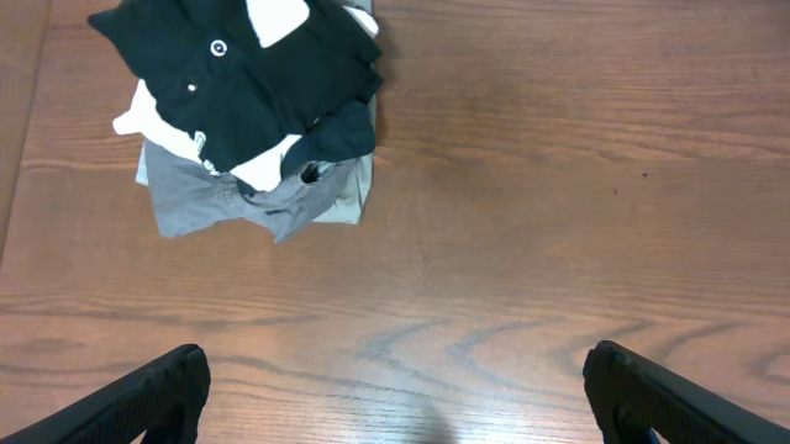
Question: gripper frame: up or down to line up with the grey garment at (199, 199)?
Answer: down

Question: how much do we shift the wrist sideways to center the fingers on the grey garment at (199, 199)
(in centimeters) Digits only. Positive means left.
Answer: +21.5

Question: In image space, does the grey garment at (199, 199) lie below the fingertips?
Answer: no

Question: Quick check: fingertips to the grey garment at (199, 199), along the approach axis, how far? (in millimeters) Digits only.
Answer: 328

